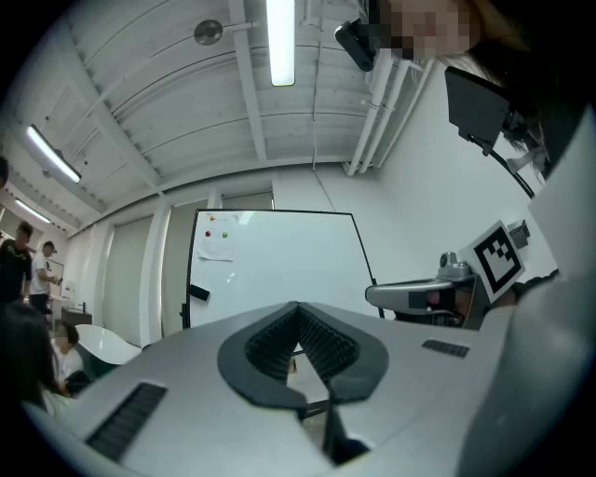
Find the depth of point 337,265. Give it in cm. No need to be exact.
94 cm
Compute the depth of point 262,143 in camera coordinates. Give it in cm. No need to be exact.
141 cm
please estimate depth for point 399,165
Give it in cm. No need to be exact.
136 cm
Now find how far point 209,207 is from point 345,199. Give it in cm. No need to be exact.
175 cm
is point 296,254 closer than 40 cm to the camera
Answer yes or no.
No
How long would a straight line from point 337,265 to point 316,330 be, in cm? No need to be exact.
91 cm
